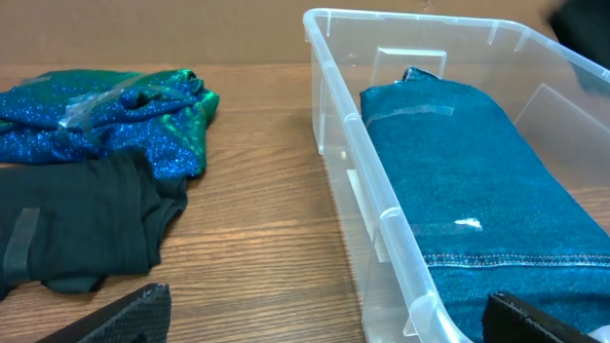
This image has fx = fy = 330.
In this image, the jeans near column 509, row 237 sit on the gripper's right.
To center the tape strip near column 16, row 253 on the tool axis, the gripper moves 21.6 centimetres left and 7.0 centimetres down.
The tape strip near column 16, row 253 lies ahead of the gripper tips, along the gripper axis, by 11.3 centimetres.
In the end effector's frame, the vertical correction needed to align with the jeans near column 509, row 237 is 7.1 centimetres down.
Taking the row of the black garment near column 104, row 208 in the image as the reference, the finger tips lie below it.
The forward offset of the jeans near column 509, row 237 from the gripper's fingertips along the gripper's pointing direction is 13.4 centimetres.
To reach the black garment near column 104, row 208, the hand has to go left.
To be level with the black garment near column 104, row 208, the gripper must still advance 15.3 centimetres.
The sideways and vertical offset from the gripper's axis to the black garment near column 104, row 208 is 17.7 centimetres left and 5.8 centimetres down.
